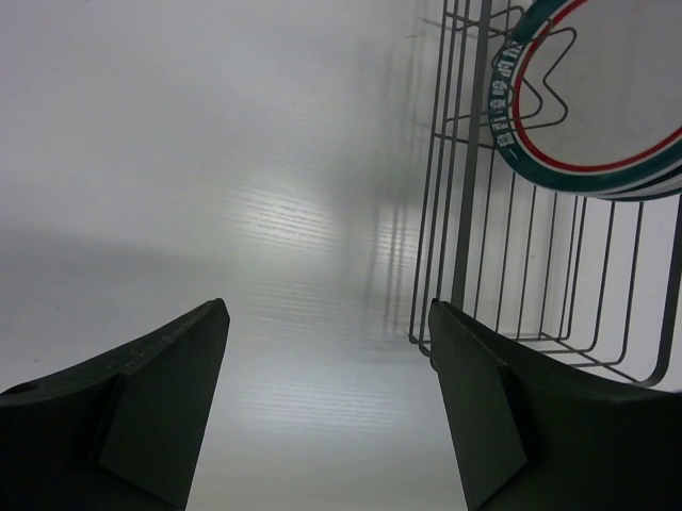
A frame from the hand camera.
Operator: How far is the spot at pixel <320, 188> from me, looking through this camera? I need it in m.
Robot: 0.359 m or so.
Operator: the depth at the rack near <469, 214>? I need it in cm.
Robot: 41.8 cm, roughly.
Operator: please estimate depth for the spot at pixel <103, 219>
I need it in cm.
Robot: It's about 29.9 cm away.
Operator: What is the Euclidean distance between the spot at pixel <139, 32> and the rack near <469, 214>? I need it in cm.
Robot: Roughly 32.1 cm.
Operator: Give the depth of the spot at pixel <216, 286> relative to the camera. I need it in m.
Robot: Depth: 0.332 m.
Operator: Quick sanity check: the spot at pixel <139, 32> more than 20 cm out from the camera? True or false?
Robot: true
